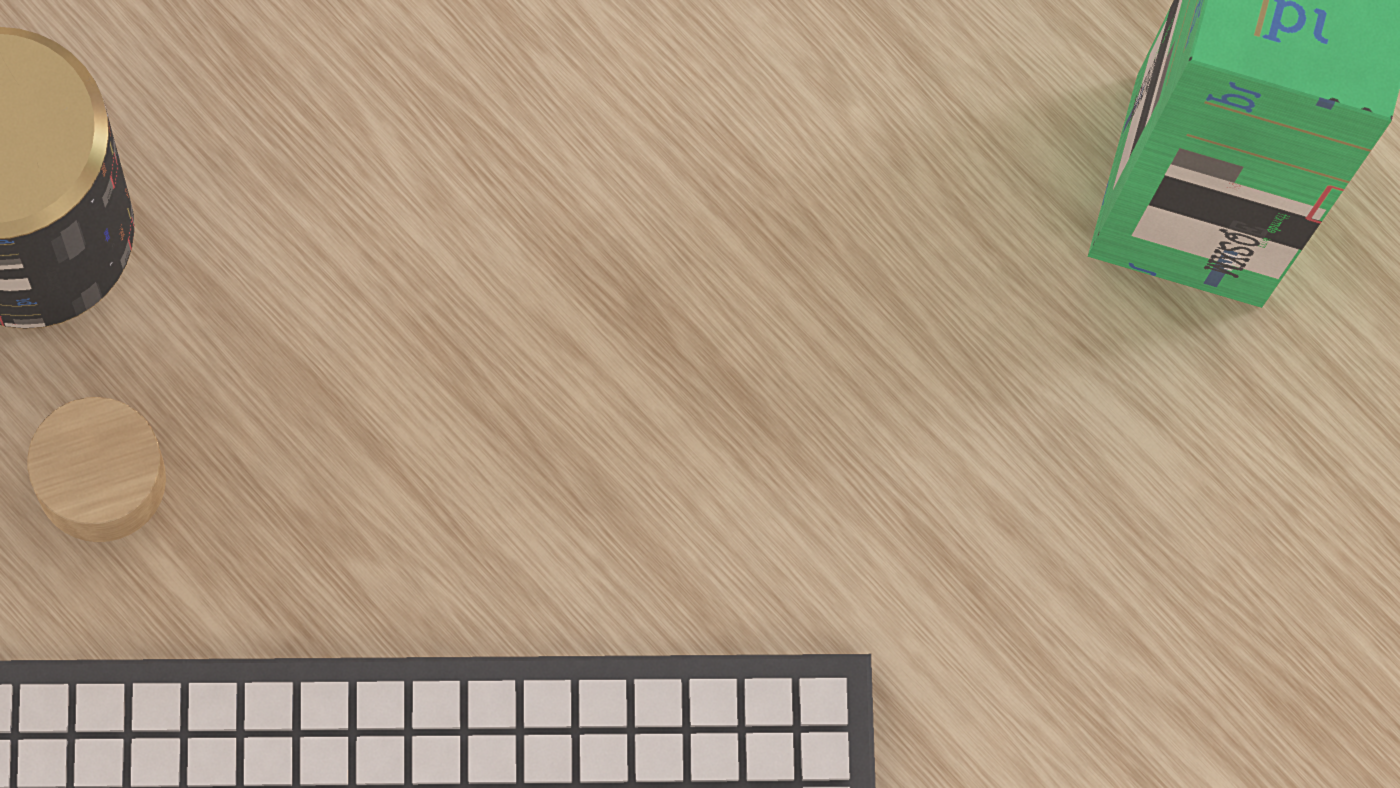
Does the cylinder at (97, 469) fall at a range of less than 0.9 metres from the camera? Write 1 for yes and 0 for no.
0
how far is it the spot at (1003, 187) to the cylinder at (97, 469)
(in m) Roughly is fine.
0.3 metres
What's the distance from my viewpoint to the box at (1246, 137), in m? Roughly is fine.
1.2 metres
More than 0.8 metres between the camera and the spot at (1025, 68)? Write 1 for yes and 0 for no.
1
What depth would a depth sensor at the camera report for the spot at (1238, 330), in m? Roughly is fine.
1.3 metres
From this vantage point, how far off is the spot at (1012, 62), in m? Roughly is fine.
1.4 metres
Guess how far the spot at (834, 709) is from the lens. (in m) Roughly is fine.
1.3 metres
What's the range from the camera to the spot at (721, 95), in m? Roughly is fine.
1.4 metres
